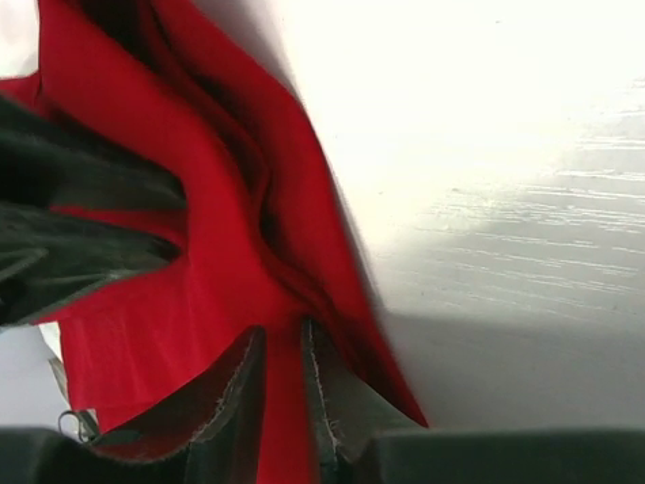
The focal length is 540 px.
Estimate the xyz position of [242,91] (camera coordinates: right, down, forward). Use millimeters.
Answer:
(-21, -39, 142)

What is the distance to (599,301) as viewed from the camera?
0.092 m

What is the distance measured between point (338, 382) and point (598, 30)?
70 mm

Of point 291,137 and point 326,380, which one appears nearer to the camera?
point 326,380

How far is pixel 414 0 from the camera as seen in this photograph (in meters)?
0.101

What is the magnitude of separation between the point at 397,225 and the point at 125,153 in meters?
0.095

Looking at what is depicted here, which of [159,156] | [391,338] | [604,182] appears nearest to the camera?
[604,182]

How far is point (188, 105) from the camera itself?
0.498 feet

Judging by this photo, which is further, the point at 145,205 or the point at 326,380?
the point at 145,205

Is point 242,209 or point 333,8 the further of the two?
point 242,209

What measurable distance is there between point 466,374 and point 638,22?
7.4cm

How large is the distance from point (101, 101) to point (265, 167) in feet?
0.197

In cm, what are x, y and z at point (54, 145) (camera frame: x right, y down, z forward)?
(-8.1, -2.9, 16.2)

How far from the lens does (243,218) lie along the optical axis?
14.4 cm

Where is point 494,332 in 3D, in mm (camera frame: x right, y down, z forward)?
(35, 19, 110)

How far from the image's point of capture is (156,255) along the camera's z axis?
16.4cm

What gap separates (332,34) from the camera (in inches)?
4.64

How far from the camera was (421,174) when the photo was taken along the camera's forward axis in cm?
11.2

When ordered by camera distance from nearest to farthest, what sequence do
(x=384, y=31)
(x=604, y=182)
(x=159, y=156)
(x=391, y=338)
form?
1. (x=604, y=182)
2. (x=384, y=31)
3. (x=391, y=338)
4. (x=159, y=156)

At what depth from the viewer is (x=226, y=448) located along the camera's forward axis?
7.8cm

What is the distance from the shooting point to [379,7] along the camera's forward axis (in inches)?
4.20

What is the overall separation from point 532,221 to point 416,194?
0.084ft

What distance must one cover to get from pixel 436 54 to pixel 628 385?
0.221ft
